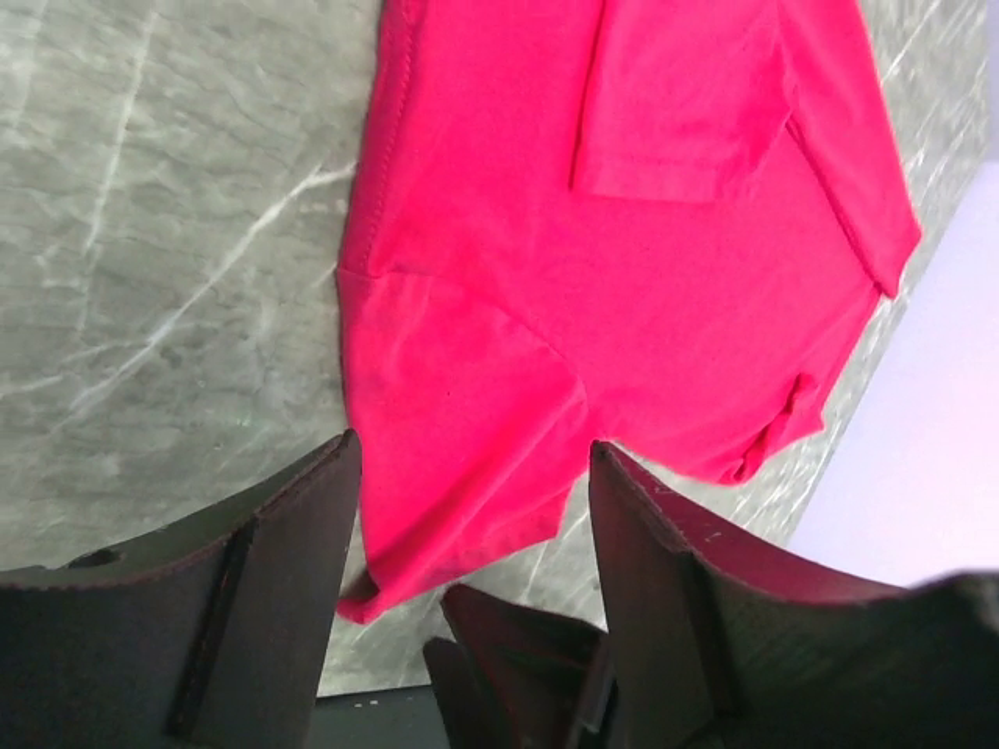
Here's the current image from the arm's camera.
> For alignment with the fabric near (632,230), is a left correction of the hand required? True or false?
false
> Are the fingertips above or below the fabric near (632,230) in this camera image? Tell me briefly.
In the camera image, the fingertips are below the fabric near (632,230).
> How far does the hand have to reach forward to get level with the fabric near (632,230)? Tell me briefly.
Around 190 millimetres forward.
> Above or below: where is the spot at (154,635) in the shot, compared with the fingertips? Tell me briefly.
In the shot, the spot at (154,635) is below the fingertips.
